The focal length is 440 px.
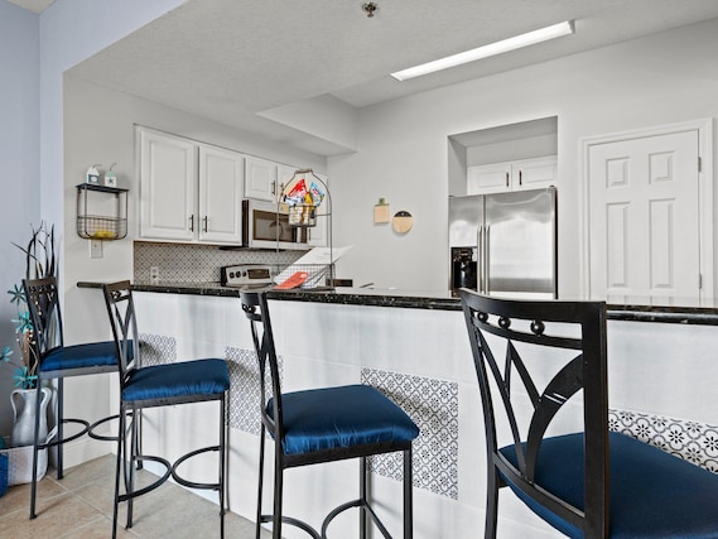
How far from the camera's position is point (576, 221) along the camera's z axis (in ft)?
11.5

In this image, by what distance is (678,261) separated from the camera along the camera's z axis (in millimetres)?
3168

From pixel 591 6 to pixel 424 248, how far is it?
241 cm

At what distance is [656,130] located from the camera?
3.21m

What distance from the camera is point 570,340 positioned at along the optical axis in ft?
2.55

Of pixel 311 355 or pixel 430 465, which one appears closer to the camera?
pixel 430 465

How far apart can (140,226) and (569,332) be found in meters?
2.75

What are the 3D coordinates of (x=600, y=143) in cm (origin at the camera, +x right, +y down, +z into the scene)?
(181, -95, 341)

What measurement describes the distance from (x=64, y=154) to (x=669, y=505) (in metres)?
3.13

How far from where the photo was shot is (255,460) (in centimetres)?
206

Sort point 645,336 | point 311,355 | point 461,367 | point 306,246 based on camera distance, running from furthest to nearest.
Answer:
point 306,246, point 311,355, point 461,367, point 645,336

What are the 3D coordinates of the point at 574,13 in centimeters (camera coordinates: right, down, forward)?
(106, -126, 223)

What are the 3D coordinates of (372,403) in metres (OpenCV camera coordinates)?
(0.04, 0.41, 1.36)

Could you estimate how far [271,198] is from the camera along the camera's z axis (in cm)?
408

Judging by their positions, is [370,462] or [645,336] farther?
[370,462]

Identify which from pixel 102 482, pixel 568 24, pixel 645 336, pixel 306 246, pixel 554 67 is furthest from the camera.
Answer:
pixel 306 246

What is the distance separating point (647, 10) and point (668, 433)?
2918 mm

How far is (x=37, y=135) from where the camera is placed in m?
2.76

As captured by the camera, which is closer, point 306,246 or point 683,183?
point 683,183

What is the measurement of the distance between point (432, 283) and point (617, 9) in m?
2.44

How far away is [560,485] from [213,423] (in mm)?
1829

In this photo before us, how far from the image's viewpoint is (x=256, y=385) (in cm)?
206

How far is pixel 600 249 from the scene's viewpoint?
3426 mm
